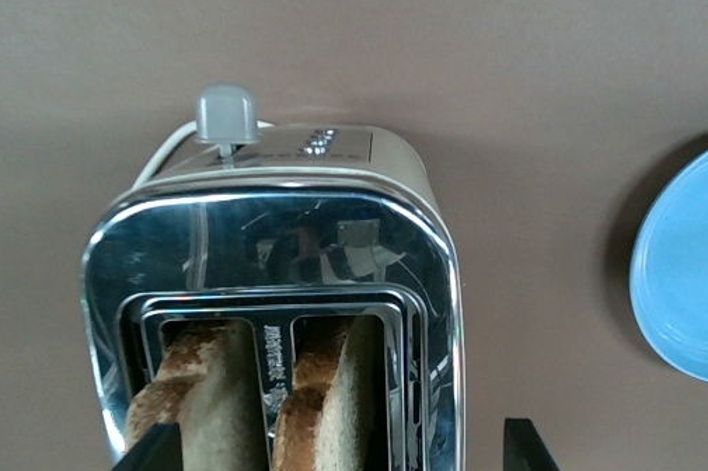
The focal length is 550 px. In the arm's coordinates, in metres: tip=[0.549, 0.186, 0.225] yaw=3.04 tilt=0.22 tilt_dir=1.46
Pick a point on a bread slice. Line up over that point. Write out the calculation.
Bread slice: at (202, 388)
Spot straight below the gripper: (355, 326)
Offset right in the picture ≈ -0.058 m
Offset up in the picture ≈ -0.011 m
Picture right, in the arm's axes = (cos(yaw), sin(yaw)) = (cos(3.04), sin(3.04)) = (-0.995, 0.101)
Picture up, in the arm's axes = (-sin(yaw), cos(yaw)) = (-0.101, -0.995)
Move = offset right × picture right + offset up × picture up = -0.058 × (-0.995, 0.101) + (-0.011) × (-0.101, -0.995) = (0.059, 0.005) m
New position = tip + move = (0.549, 0.186) + (0.059, 0.005) = (0.608, 0.191) m
Distance to move = √(0.059² + 0.005²) = 0.059 m
Lined up before moving (within 0.02 m)? 0.059 ≥ 0.02, so no
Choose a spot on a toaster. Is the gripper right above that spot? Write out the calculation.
Toaster: at (283, 226)
Spot straight below the gripper: (355, 326)
Offset right in the picture ≈ -0.024 m
Offset up in the picture ≈ 0.049 m
Picture right, in the arm's axes = (cos(yaw), sin(yaw)) = (cos(3.04), sin(3.04)) = (-0.995, 0.101)
Picture up, in the arm's axes = (-sin(yaw), cos(yaw)) = (-0.101, -0.995)
Move = offset right × picture right + offset up × picture up = -0.024 × (-0.995, 0.101) + 0.049 × (-0.101, -0.995) = (0.019, -0.051) m
New position = tip + move = (0.549, 0.186) + (0.019, -0.051) = (0.568, 0.135) m
Distance to move = √(0.019² + (-0.051)²) = 0.054 m
Lined up (within 0.02 m)? 0.054 ≥ 0.02, so no
